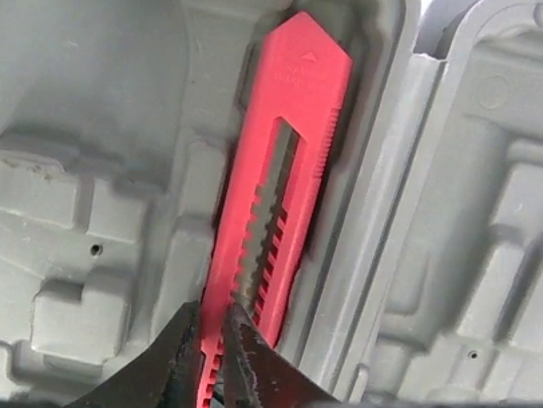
Where along the depth axis is pixel [155, 208], counting from the camera (metres)?
Answer:
0.145 m
Measure pixel [495, 245] to pixel [215, 356], straight line. Report lengths in metres.
Answer:
0.082 m
Pixel [482, 357] closer than pixel [324, 98]?
Answer:
no
What is the depth value of pixel [215, 356] (metres)?
Answer:
0.148 m
depth of pixel [466, 393]
Report lengths in metres.
Answer:
0.161 m
How far is pixel [324, 98] located from pixel [482, 357] (metres)?
Answer:
0.090 m
Quick check: how far is pixel [155, 208] from pixel [277, 146] (metres)?
Answer:
0.038 m
How far is pixel [495, 245] from where the picture was taken (metres)?
Answer:
0.146 m
